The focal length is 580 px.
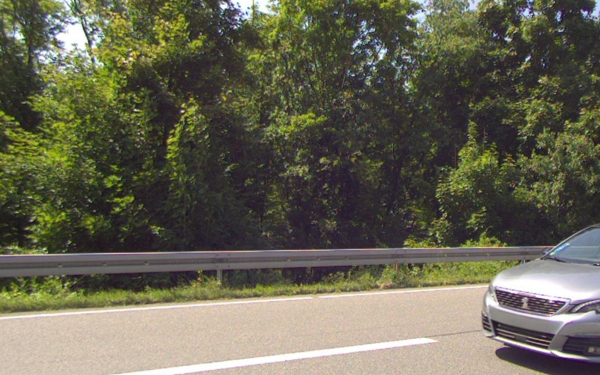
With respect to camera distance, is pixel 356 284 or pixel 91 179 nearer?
pixel 356 284

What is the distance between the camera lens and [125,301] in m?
9.06

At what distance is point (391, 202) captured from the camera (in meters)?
28.2

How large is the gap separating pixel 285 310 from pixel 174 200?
5.85m

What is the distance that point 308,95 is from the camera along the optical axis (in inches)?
1008

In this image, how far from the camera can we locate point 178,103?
1453 cm

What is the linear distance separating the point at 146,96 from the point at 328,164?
41.2 feet

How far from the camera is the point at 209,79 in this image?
1582 centimetres

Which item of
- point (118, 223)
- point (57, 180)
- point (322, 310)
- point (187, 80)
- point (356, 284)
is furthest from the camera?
point (187, 80)

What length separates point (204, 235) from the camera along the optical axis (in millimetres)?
14626

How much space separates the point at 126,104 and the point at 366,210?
14279mm

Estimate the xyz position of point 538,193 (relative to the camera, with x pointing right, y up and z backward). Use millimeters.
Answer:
(8436, -199, -20163)

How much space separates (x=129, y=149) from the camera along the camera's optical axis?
13843mm

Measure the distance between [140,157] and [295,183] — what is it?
557 inches

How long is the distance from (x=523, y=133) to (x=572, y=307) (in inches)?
677

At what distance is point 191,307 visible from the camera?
862 centimetres

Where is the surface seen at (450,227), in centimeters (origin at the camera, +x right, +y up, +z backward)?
(561, -142, -2127)

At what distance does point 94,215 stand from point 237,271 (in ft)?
11.1

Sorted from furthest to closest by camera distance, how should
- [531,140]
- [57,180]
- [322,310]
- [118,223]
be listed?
[531,140]
[57,180]
[118,223]
[322,310]

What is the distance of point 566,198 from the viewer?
21.7 metres

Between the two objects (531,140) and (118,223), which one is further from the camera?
(531,140)

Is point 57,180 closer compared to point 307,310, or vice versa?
point 307,310

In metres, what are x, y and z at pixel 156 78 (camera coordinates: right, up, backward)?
(-3.69, 2.66, -15.07)
